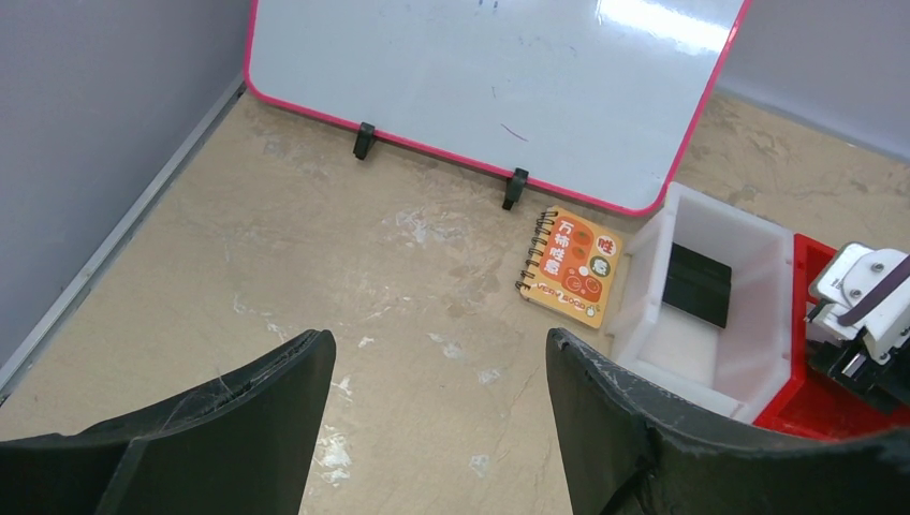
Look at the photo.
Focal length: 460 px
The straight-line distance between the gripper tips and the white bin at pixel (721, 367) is 36.2 centimetres.
